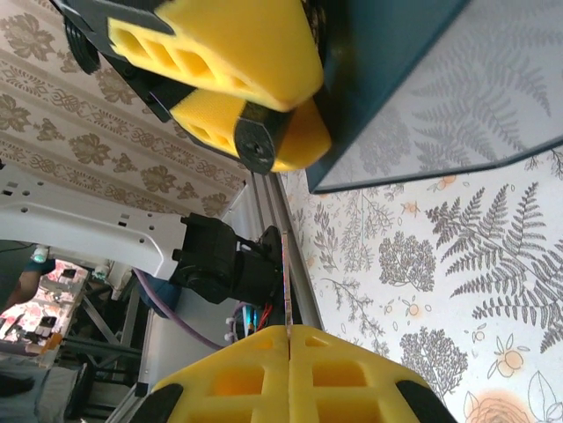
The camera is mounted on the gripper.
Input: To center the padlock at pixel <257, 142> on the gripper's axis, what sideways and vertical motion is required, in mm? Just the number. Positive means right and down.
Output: (-9, -48)
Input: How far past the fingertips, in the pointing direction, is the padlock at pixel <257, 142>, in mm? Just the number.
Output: 29
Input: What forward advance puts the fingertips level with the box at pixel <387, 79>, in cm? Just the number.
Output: 1.2
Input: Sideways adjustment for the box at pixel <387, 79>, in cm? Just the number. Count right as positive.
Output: +2.2
